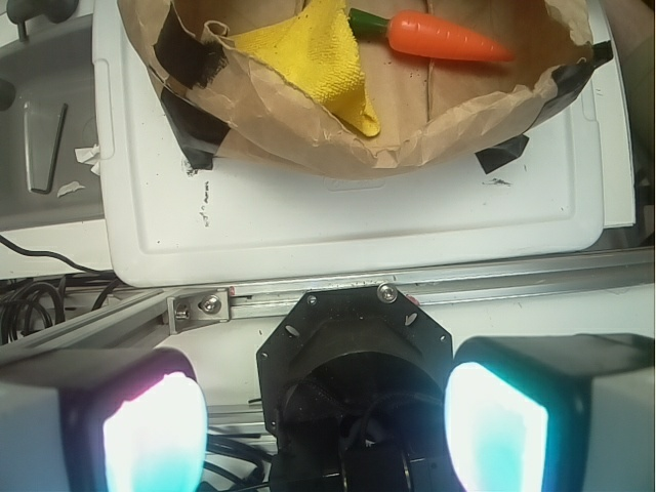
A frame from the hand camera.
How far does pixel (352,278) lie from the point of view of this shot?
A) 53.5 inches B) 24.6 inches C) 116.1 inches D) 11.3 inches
D)

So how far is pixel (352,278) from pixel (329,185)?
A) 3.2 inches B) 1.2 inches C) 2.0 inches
A)

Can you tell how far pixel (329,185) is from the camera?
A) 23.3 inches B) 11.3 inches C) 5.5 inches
B)

